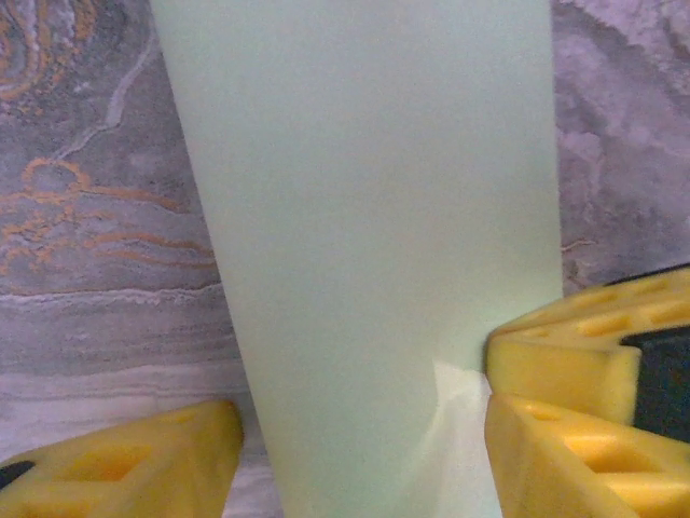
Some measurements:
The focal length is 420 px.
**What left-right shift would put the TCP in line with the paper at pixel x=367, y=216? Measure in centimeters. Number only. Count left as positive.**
-0.2

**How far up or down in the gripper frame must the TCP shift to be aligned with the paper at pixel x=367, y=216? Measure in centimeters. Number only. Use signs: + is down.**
-4.1

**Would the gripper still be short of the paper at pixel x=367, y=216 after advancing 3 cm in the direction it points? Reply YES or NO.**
NO.

